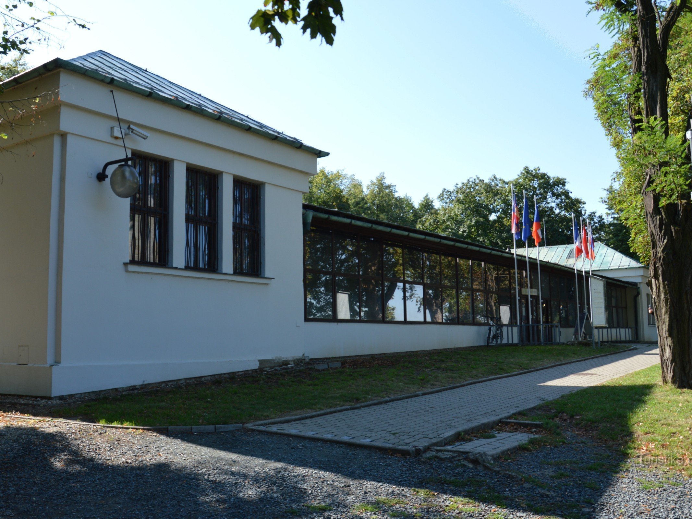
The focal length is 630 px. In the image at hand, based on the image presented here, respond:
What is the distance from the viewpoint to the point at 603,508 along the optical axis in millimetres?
4715

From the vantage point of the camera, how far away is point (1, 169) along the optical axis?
409 inches

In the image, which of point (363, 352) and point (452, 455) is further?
point (363, 352)

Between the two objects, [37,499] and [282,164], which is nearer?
[37,499]

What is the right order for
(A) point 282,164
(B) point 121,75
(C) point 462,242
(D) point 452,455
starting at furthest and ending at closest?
(C) point 462,242 > (A) point 282,164 > (B) point 121,75 > (D) point 452,455

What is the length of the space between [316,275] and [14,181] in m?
6.97

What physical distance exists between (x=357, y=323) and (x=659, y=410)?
28.7 ft

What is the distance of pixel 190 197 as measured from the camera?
1162 cm

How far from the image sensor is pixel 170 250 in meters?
11.0

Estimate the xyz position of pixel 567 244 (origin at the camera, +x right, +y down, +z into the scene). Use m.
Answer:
(18.37, -1.28, 52.64)

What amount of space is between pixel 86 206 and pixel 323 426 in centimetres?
520

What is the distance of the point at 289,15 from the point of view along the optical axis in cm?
474

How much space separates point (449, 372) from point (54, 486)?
958 cm

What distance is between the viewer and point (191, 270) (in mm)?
11168

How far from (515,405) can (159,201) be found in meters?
6.86

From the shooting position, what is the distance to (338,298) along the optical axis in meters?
15.5

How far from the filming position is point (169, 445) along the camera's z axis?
251 inches

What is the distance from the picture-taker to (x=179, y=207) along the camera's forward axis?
439 inches

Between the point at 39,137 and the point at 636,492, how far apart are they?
30.6 ft

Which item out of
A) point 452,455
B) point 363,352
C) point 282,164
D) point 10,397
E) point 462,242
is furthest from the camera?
point 462,242

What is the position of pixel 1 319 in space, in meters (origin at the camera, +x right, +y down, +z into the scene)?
(-5.54, 0.96, 9.92)

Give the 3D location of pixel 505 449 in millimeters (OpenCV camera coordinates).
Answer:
(1615, 1928, 6406)
